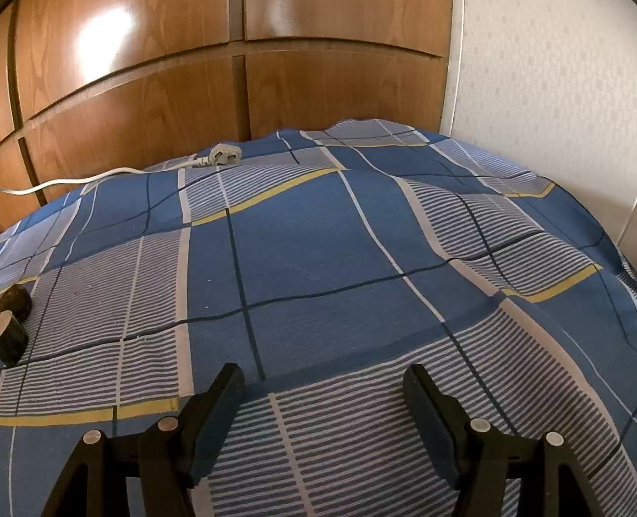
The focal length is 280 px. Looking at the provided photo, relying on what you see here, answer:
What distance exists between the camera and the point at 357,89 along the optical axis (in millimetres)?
424

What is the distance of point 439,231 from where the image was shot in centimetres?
19.5

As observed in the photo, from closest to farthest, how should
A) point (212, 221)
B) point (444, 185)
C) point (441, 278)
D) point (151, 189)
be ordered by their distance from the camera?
point (441, 278) < point (212, 221) < point (151, 189) < point (444, 185)

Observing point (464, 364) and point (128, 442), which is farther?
point (464, 364)

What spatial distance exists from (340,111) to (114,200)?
14.68 inches

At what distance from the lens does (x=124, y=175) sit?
0.286 meters

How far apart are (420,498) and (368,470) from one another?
25mm

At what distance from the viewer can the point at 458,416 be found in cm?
6.9

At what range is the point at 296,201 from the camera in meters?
0.217

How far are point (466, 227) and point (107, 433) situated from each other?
10.08 inches

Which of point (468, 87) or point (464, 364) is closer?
point (464, 364)

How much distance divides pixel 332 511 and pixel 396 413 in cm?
4.9

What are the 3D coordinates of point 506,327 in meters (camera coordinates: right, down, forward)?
(0.102, 0.034, 0.125)

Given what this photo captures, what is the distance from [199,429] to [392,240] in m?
0.170

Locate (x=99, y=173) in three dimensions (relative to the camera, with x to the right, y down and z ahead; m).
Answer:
(-0.352, -0.150, 0.340)

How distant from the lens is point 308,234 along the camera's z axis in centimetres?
20.1

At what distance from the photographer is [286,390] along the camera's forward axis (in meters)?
0.110

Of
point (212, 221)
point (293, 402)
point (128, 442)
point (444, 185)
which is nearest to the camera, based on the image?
point (128, 442)

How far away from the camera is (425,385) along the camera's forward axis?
0.088 m

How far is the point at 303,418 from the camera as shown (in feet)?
0.328

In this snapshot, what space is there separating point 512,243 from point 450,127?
0.435m

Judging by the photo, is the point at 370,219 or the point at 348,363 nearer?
the point at 348,363

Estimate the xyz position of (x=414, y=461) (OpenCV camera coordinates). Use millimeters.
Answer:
(37, 77, 83)
